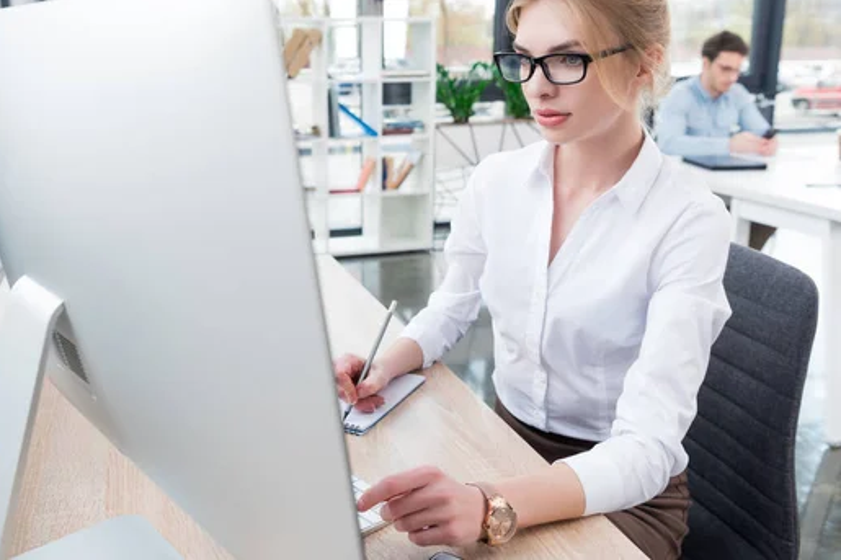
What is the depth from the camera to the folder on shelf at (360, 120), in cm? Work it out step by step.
Edge pixels: (337, 104), (376, 136)
True size across the line of sight: about 28.3 cm
Apparent size = sqrt((376 - 337)^2 + (136 - 104)^2) = 50 px
Focal length: about 810 px
Distance from the camera = focal length * true size / apparent size = 810 * 28.3 / 50 = 458.5 cm
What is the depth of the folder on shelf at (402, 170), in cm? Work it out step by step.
Edge pixels: (414, 151), (387, 189)
True size across the line of sight: about 27.3 cm
Apparent size = sqrt((414 - 387)^2 + (189 - 151)^2) = 47 px
Distance from the camera = focal length * true size / apparent size = 810 * 27.3 / 47 = 470.5 cm
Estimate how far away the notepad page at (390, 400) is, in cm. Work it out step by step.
Edge pixels: (344, 430), (422, 375)
True size across the line of sight: about 12.9 cm
Apparent size = sqrt((422 - 344)^2 + (430 - 375)^2) = 95 px
Distance from the camera = focal length * true size / apparent size = 810 * 12.9 / 95 = 110.0 cm
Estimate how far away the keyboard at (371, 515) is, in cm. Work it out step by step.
Edge pixels: (354, 476), (366, 537)
True size across the line of sight: about 6.2 cm
Apparent size = sqrt((366 - 354)^2 + (537 - 476)^2) = 62 px
Distance from the camera = focal length * true size / apparent size = 810 * 6.2 / 62 = 81.0 cm
